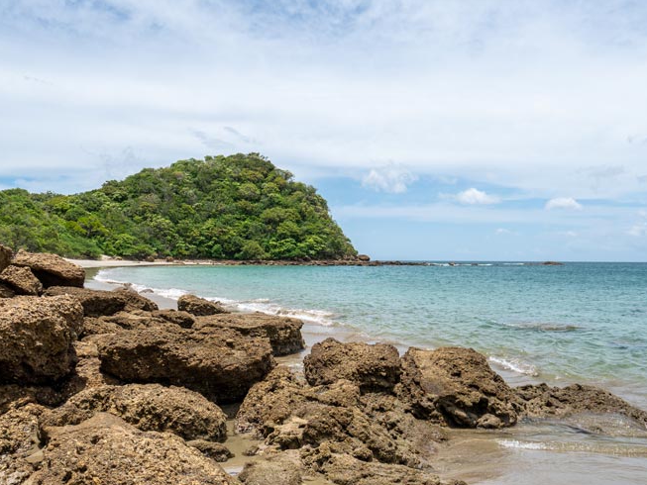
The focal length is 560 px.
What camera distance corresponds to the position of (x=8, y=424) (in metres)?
5.14

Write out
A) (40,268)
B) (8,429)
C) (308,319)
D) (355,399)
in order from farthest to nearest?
1. (308,319)
2. (40,268)
3. (355,399)
4. (8,429)

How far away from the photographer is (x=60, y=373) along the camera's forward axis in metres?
6.07

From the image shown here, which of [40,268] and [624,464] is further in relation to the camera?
[40,268]

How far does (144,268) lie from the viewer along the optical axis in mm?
58099

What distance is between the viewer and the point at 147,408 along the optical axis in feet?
17.7

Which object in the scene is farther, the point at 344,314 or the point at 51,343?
the point at 344,314

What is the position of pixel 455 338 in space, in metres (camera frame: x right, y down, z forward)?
(3.34, 2.43, 14.23)

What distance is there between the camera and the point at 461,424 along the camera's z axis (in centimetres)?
695

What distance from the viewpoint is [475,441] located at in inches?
249

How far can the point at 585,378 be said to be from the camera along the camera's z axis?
10097 mm

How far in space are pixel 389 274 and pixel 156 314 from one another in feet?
172

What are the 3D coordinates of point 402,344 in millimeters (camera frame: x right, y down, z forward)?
(1850, 2399, 13103)

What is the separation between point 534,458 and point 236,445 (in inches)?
121

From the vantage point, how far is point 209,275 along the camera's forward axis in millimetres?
47437

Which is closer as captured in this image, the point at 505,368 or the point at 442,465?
the point at 442,465

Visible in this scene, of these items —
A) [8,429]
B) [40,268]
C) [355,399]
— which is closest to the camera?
[8,429]

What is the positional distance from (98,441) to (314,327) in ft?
41.2

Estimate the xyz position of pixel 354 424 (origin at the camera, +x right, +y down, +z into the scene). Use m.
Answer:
(0.30, 1.76, 5.41)

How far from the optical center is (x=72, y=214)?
75.3m

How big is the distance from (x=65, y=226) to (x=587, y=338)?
66016 millimetres

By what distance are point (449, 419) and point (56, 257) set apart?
7724 millimetres

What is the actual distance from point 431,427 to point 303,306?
1568 centimetres
